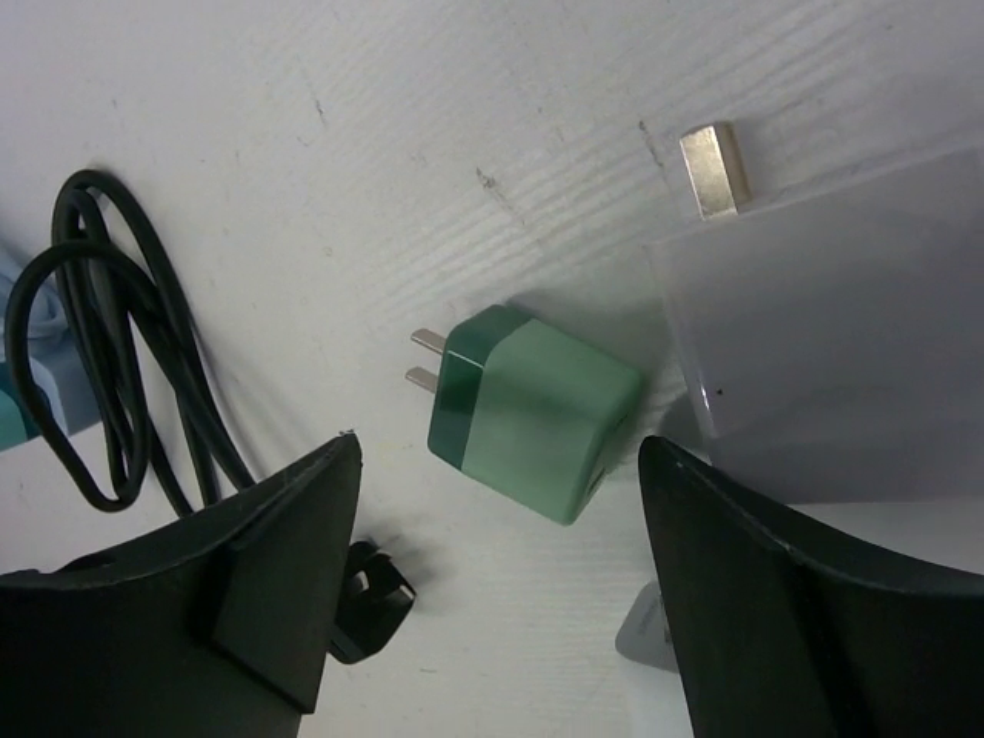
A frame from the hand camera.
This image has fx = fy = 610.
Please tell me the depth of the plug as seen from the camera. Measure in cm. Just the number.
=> 14.3
